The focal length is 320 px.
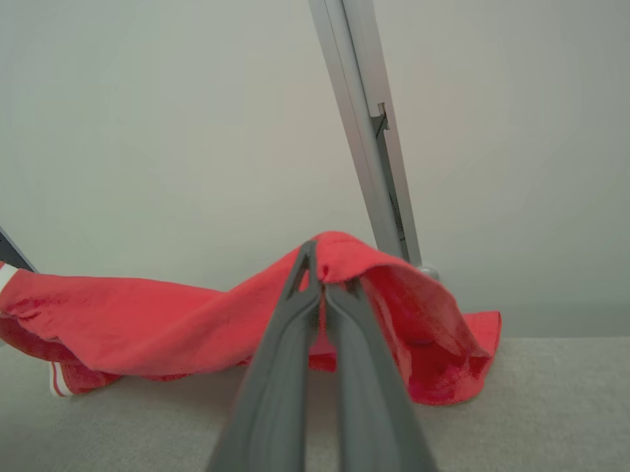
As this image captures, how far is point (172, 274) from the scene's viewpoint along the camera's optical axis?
0.703 m

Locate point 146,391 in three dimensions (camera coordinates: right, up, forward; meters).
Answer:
(-0.152, -0.141, 0.291)

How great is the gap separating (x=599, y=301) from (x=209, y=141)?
25.13 inches

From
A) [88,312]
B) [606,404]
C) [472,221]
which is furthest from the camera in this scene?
[472,221]

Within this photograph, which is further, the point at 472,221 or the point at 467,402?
the point at 472,221

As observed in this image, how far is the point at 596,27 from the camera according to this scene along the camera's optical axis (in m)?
0.288

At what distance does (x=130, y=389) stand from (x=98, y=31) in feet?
1.562

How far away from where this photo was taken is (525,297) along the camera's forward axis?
48.5cm

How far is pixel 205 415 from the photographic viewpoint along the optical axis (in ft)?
0.819

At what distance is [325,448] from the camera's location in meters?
0.203

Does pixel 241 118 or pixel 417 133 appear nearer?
pixel 417 133

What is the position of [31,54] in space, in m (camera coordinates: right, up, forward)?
(-0.453, 0.290, 0.499)

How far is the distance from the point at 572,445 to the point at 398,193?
0.339 metres

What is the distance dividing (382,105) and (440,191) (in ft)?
0.455

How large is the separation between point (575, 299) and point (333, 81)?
0.475m

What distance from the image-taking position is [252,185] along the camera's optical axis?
1.694 ft

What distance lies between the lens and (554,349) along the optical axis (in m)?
0.221

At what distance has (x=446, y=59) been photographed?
0.344 meters

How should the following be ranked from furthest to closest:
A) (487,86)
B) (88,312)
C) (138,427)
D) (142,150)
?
(142,150) > (487,86) > (138,427) > (88,312)

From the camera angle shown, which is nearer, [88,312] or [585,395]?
[585,395]

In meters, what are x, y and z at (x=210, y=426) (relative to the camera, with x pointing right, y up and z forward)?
(-0.078, -0.142, 0.240)

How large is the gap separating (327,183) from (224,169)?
17.0 centimetres

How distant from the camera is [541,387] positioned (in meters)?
0.196
